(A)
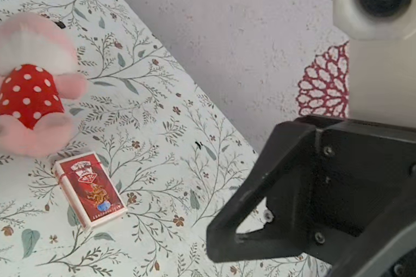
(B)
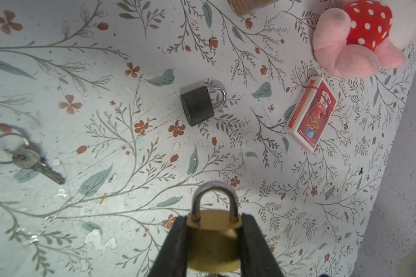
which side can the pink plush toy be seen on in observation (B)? right
